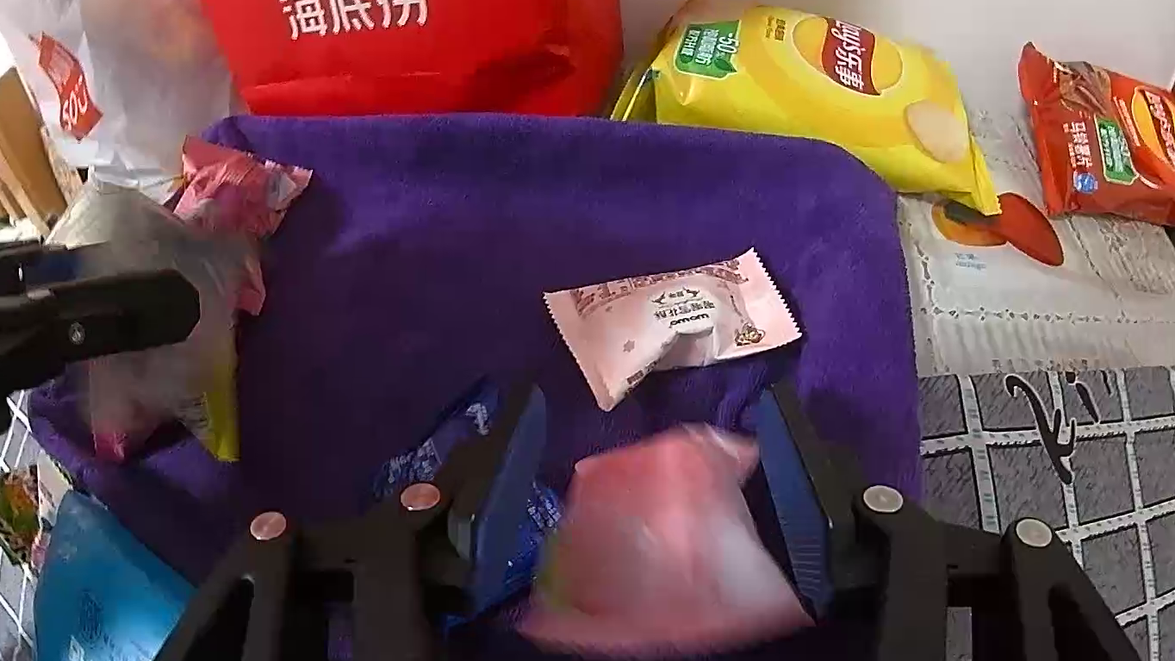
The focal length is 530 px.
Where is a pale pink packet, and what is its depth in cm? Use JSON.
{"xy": [674, 322], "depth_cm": 16.1}
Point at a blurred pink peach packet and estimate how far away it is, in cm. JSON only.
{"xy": [666, 538], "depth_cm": 8.8}
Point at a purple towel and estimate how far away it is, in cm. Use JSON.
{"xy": [512, 210], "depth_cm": 22.1}
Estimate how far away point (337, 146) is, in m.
0.227
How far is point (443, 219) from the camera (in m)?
0.220
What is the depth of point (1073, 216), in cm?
23.9
